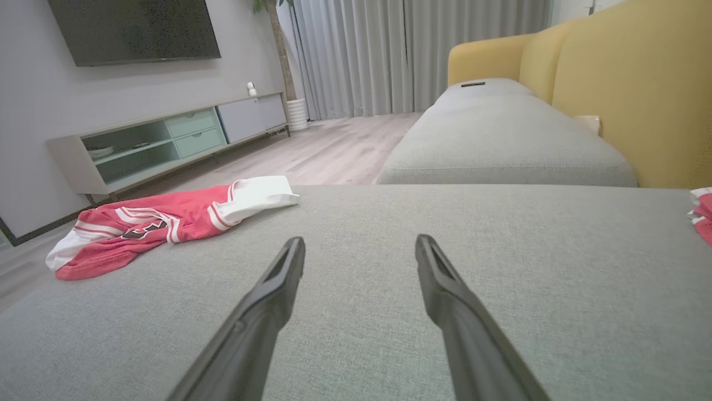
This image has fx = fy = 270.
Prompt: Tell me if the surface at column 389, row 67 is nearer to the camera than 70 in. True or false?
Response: false

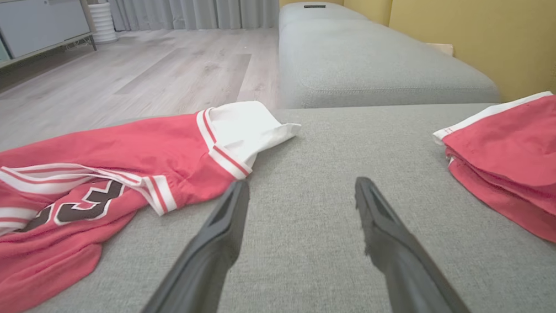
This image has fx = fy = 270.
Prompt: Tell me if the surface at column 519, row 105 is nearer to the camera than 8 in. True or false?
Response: false

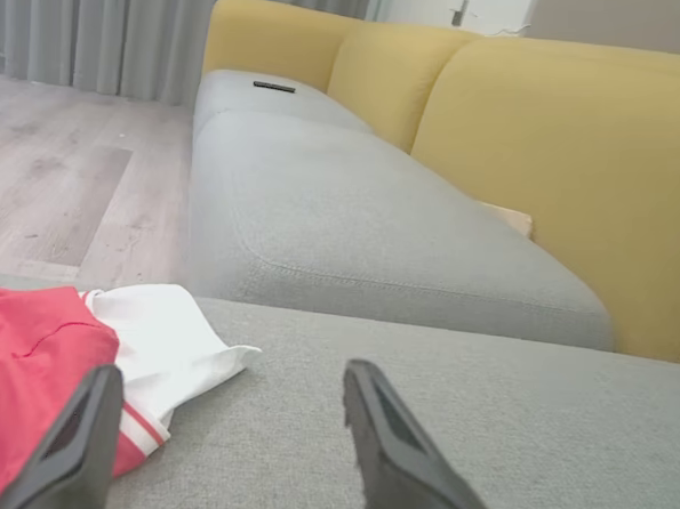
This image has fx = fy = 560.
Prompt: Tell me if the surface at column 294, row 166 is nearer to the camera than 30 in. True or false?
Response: false

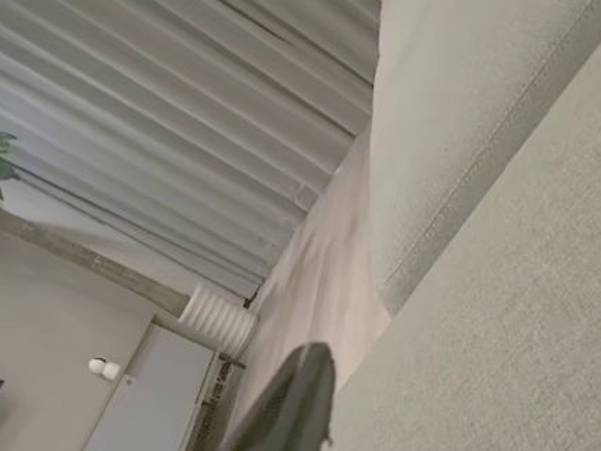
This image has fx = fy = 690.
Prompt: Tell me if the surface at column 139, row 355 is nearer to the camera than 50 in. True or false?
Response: false

